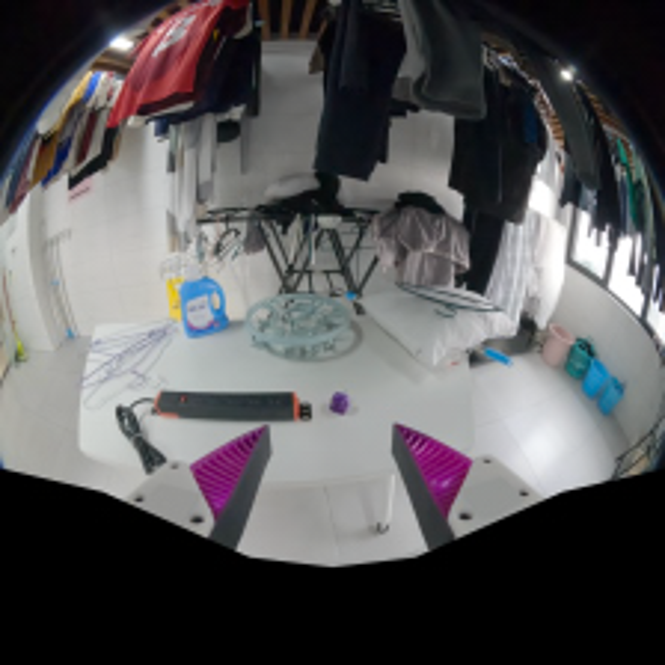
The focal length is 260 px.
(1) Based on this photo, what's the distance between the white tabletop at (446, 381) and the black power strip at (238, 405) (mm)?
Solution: 533
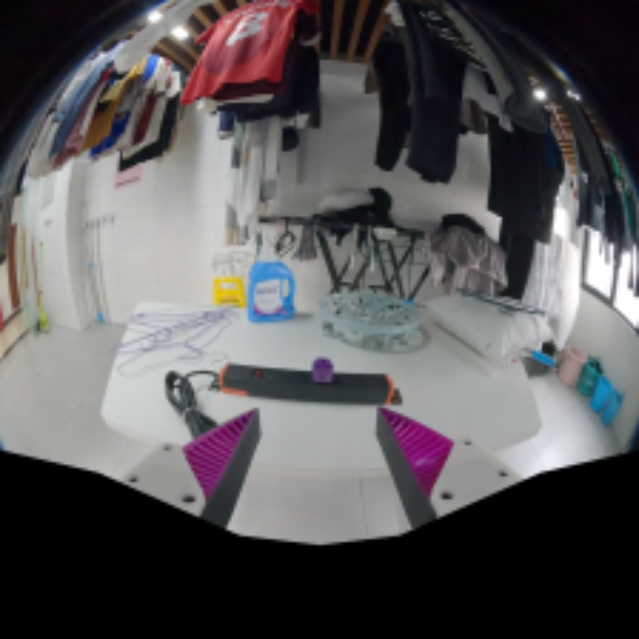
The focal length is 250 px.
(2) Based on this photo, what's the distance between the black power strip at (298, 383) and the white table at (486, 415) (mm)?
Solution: 398
